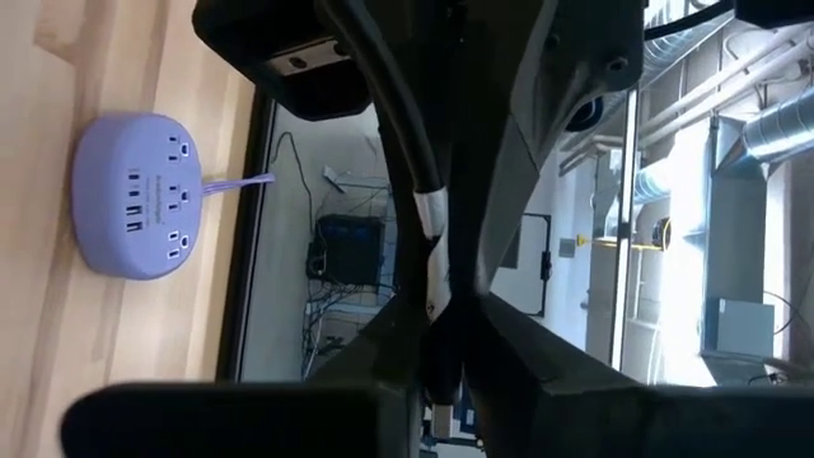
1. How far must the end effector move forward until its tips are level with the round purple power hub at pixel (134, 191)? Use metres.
0.142 m more.
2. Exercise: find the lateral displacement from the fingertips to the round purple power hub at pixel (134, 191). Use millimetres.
From here, 174 mm to the left.
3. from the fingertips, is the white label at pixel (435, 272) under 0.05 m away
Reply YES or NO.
YES
